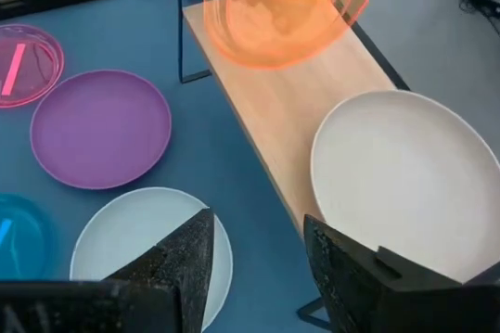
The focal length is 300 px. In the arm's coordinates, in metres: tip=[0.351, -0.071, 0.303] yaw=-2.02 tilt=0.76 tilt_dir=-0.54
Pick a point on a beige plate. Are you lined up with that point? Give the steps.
Beige plate: at (411, 175)
Spot straight below the gripper: (214, 274)
Offset right in the image ≈ 0.200 m
Offset up in the image ≈ 0.091 m
Image right, in the arm's axes = (cos(yaw), sin(yaw)) = (cos(-2.02), sin(-2.02)) = (-0.434, -0.901)
Image up, in the arm's axes = (-sin(yaw), cos(yaw)) = (0.901, -0.434)
Move = offset right × image right + offset up × image up = 0.200 × (-0.434, -0.901) + 0.091 × (0.901, -0.434) = (-0.005, -0.220) m
Target = tip + move = (0.351, -0.071) + (-0.005, -0.220) = (0.346, -0.291) m
Length of the move = √((-0.005)² + (-0.220)²) = 0.220 m
Lined up (within 0.02 m)? 0.220 ≥ 0.02, so no
